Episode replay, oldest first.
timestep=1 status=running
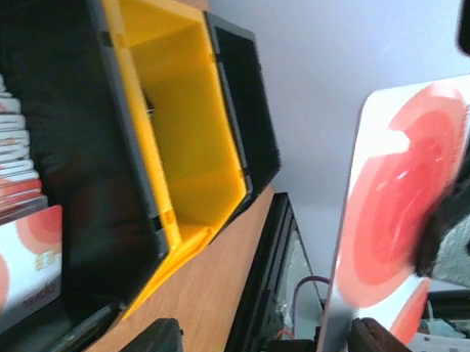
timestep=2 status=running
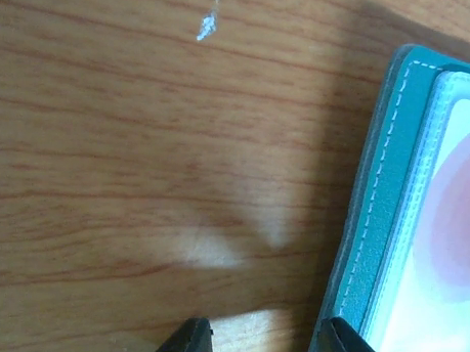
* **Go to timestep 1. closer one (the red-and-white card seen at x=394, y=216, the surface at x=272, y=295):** the red-and-white card seen at x=394, y=216
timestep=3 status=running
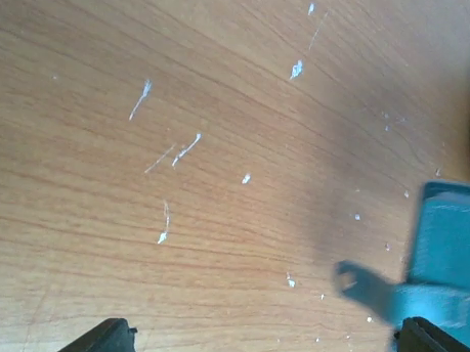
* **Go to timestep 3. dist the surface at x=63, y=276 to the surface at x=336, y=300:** 175 mm
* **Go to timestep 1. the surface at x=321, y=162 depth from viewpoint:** 652 mm
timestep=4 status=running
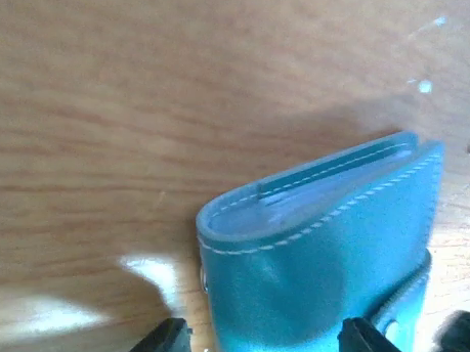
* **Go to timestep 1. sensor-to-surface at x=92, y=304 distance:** 207 mm
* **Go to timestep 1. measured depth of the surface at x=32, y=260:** 193 mm
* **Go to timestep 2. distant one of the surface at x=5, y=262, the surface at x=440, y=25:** the surface at x=440, y=25
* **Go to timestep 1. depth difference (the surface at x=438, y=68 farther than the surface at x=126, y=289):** 327 mm
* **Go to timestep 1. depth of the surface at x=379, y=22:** 527 mm
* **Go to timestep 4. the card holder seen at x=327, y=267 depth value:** 88 mm
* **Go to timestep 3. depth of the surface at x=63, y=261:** 152 mm
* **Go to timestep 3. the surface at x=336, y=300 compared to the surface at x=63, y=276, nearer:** the surface at x=63, y=276
